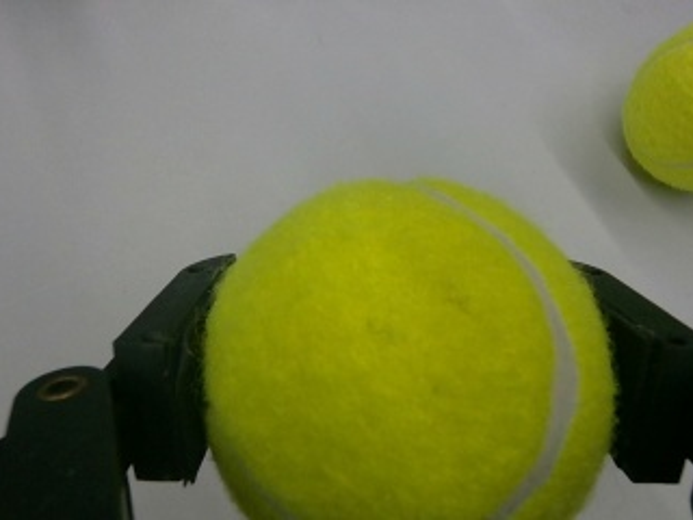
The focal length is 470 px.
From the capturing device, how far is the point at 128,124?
0.203 meters

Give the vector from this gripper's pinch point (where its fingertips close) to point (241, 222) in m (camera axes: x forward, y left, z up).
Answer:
(0.076, 0.051, 0.024)

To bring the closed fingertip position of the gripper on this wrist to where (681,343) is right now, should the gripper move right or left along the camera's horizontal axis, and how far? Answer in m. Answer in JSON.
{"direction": "right", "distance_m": 0.041}

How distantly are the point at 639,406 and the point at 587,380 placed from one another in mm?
14

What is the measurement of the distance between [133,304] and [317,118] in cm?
10.8

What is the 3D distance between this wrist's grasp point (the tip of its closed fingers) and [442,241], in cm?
4.4

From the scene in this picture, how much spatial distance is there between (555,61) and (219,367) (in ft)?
0.736

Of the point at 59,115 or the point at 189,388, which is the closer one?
the point at 189,388

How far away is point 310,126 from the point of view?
205mm

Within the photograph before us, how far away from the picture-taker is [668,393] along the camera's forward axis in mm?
70

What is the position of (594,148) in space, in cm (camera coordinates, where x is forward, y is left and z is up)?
(20.7, -11.0, 4.9)

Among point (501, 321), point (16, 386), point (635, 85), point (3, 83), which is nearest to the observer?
point (501, 321)

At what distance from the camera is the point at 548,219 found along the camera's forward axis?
19.3 cm

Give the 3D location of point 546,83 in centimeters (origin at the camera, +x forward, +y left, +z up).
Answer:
(21.9, -9.4, 8.3)

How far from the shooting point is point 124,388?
0.069 meters

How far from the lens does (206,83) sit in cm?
21.2

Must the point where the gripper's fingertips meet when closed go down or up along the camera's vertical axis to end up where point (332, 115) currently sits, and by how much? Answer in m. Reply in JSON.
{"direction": "up", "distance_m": 0.072}

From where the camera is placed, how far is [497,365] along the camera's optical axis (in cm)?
6.2

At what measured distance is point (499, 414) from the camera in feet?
0.199

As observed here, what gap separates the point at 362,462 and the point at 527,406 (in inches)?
0.90

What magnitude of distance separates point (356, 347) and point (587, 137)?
0.633 feet

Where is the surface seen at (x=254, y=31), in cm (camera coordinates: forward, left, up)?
(22.4, 4.4, 10.9)

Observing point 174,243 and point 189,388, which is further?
point 174,243

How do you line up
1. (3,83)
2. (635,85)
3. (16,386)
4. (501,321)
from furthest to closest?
(3,83) → (635,85) → (16,386) → (501,321)

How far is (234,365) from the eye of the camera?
0.068 meters

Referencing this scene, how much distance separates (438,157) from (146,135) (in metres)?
0.126

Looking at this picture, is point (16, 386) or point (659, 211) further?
point (659, 211)
